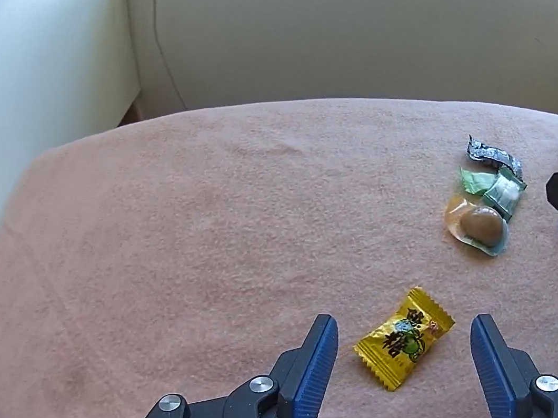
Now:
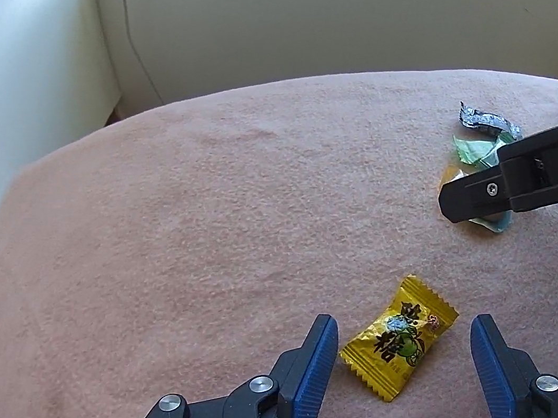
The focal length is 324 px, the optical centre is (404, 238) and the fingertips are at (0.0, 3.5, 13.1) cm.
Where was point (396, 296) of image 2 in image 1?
[403, 303]
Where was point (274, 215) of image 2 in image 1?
[300, 226]
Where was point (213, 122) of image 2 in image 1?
[243, 133]
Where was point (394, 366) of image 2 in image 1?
[398, 361]
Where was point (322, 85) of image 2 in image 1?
[345, 108]
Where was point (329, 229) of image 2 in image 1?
[348, 242]
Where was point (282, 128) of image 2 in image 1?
[307, 146]
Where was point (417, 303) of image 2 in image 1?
[421, 310]
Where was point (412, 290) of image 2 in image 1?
[418, 299]
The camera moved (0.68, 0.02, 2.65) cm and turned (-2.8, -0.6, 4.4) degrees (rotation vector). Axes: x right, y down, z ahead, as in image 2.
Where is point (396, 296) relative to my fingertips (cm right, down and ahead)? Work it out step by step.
Same point in image 1: (403, 303)
Lens distortion: small
With the camera's turn undone = (403, 303) rotated by (2.8, 0.6, -4.4) degrees = (411, 286)
Parallax in x = 411 - 396 = 15 px
Pixels from centre = 411 - 404 = 7 px
Depth = (focal length × move right - pixels from centre × move ahead) / parallax = (324 × 0.68 - 7 × 2.65) / 15 = (220.32 - 18.55) / 15 = 201.77 / 15 = 13.5 cm
Right of the camera = (x - centre x) × depth / focal length = (396 - 404) × 13.5 / 324 = -0.3 cm
Down from the camera = (y - centre y) × depth / focal length = (296 - 238) × 13.5 / 324 = 2.4 cm
From the fingertips = (right, down, depth) - fingertips = (-0.3, 2.4, 13.5) - (0.0, 3.5, 13.1) = (-0.3, -1.1, 0.4) cm
Between the fingers? maybe
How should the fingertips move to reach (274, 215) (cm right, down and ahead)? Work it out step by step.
Same point in image 1: (300, 226)
Lens distortion: too large to triangulate
Depth by eye ≈ 15.6 cm
Right of the camera ≈ -6.7 cm
Down from the camera ≈ -1.1 cm
From the fingertips = (right, down, depth) - fingertips = (-6.7, -1.1, 15.6) - (0.0, 3.5, 13.1) = (-6.7, -4.6, 2.5) cm
Between the fingers? no
